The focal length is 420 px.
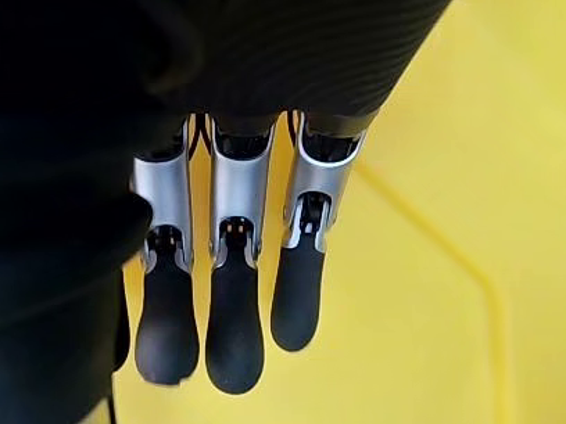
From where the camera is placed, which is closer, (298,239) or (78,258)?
(78,258)

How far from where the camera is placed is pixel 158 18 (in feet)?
0.169

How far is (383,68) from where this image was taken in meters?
0.077

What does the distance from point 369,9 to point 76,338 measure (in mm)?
60

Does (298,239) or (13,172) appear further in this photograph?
(298,239)

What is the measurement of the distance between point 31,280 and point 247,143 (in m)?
0.070

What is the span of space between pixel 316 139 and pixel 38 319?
7.9 cm

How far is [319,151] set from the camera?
0.111 m

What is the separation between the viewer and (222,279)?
11.8 centimetres

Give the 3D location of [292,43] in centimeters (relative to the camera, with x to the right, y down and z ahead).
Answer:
(0.1, -2.5, 6.6)

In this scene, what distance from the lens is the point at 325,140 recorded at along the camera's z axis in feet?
0.358

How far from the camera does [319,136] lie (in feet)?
0.354

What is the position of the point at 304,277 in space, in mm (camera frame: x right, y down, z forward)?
(6, 19, 122)

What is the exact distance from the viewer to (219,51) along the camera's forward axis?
0.064 metres

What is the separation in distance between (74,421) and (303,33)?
0.210 ft

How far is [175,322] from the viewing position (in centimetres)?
11.1

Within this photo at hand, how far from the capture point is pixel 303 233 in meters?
0.121

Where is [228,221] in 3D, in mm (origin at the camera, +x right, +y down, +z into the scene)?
(-15, 3, 117)

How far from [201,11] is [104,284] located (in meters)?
0.039

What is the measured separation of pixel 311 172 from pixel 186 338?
5.7 cm
